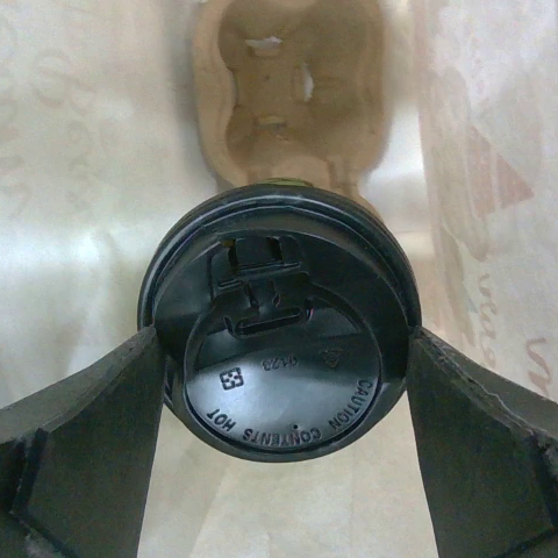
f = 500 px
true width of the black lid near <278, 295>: 2.9 inches.
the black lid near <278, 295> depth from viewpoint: 5.3 inches.
